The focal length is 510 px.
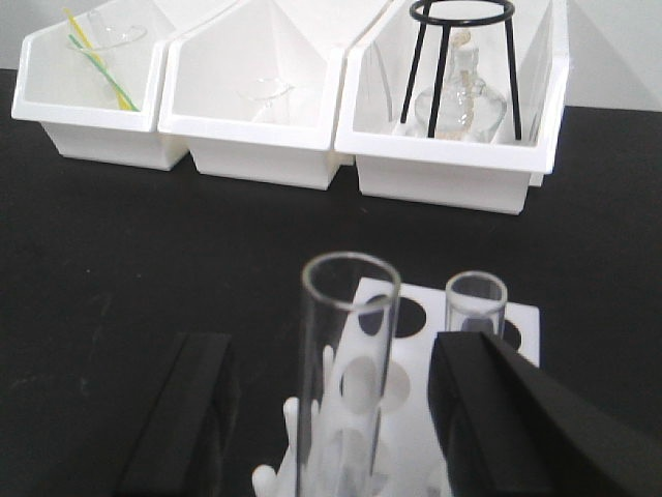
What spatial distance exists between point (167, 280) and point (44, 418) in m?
0.12

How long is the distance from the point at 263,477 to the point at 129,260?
0.25 metres

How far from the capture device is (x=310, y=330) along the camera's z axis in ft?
0.31

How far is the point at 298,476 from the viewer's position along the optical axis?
0.12 metres

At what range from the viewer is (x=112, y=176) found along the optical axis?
49.0cm

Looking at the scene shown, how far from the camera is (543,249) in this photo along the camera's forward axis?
0.37m

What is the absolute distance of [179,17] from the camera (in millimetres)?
610

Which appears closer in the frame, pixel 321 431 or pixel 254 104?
pixel 321 431

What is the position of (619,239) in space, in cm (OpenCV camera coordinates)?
(20.6, 0.5, 37.1)

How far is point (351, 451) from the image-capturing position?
0.11 metres

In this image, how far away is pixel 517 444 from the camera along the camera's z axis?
0.08 meters

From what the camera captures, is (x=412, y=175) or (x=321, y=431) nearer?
(x=321, y=431)

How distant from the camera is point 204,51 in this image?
0.46 meters

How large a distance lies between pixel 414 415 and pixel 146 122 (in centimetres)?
36.2

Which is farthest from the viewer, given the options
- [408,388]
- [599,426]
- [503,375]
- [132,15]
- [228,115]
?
[132,15]

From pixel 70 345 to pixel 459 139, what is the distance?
33.3 cm

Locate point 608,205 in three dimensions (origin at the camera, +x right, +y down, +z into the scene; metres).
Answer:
(0.217, -0.021, 0.403)

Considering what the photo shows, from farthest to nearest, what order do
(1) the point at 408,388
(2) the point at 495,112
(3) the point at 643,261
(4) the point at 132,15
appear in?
(4) the point at 132,15 → (2) the point at 495,112 → (3) the point at 643,261 → (1) the point at 408,388

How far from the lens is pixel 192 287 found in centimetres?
36.0

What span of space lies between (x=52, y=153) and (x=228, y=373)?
20.58 inches

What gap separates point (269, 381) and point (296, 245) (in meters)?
0.12

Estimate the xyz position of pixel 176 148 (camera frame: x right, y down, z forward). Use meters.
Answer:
(-0.147, -0.080, 0.491)

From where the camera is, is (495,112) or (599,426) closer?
(599,426)
